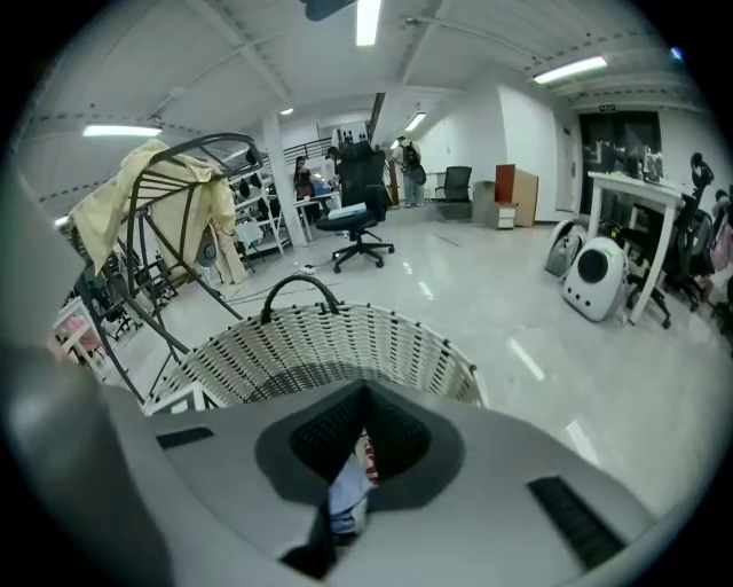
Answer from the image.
At which pixel can you see the basket, and how far away, in centimetres? (333, 334), 29.0 cm
